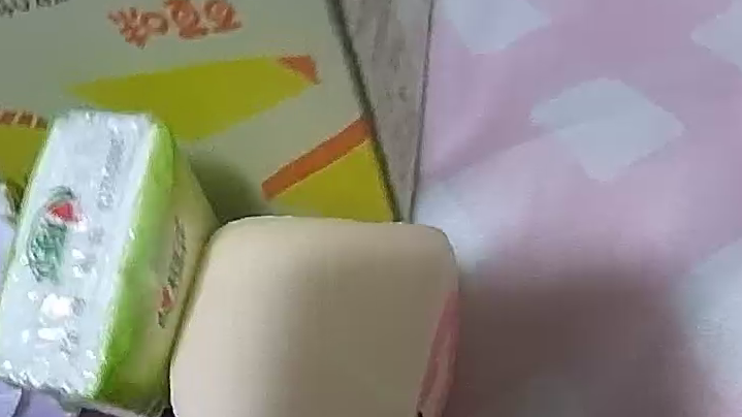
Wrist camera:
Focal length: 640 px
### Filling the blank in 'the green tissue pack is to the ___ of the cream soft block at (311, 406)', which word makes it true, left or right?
left

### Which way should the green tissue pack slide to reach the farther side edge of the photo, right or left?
right

